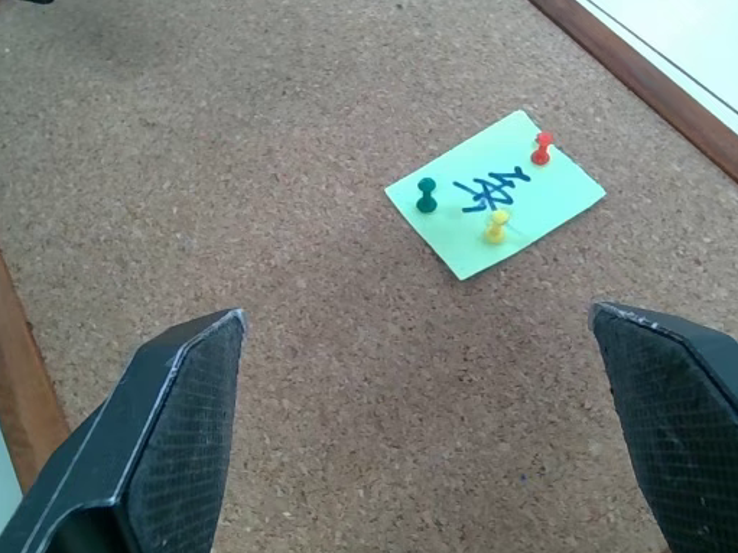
How far back from the lens is the point at column 137, row 402? About 6.6 cm
Looking at this photo, is the point at column 511, row 15 or the point at column 335, row 426 farther from where the picture was taken? The point at column 511, row 15
Range to the point at column 565, row 13? About 27.9 cm
whats closer to the camera the point at column 188, row 237 or the point at column 626, row 7 The point at column 188, row 237
What's the z-distance of the point at column 280, row 107 from the camera? About 25.5 cm
How far is the point at column 511, row 15 to the point at column 137, row 402? About 27.7 cm
